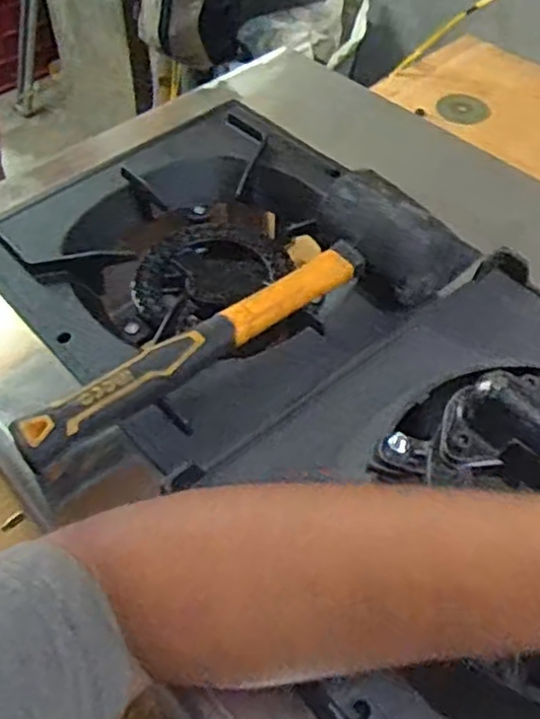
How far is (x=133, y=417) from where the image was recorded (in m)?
0.454

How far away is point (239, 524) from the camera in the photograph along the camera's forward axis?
0.987 ft

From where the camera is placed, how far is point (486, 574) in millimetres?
247

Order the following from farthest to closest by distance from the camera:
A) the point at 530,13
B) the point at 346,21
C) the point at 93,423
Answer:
the point at 346,21
the point at 530,13
the point at 93,423

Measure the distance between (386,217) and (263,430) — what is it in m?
0.167

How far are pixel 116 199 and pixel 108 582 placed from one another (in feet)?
1.234

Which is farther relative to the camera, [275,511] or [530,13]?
[530,13]

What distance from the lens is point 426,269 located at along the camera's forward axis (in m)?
0.496

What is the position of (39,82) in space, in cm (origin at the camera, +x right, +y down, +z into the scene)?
(-69.6, -83.4, 212.8)

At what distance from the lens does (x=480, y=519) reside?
0.257 meters

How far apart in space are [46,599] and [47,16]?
209.5 cm

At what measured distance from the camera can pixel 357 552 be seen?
0.898 feet

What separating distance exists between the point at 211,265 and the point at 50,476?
240mm

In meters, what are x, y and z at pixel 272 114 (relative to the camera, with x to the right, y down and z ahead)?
(0.002, -0.239, 0.693)

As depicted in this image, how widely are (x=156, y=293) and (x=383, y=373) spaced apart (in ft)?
0.684

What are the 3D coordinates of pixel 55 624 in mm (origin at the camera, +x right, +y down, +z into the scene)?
(-85, 105, 293)

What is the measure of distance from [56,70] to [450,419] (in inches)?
83.27

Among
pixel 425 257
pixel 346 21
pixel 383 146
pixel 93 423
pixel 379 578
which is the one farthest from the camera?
pixel 346 21

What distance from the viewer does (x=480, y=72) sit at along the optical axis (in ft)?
4.083

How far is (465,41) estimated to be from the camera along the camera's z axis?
1.288 metres

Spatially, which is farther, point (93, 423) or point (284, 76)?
point (284, 76)

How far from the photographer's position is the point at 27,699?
26.8 centimetres

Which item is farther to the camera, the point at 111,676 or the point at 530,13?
the point at 530,13
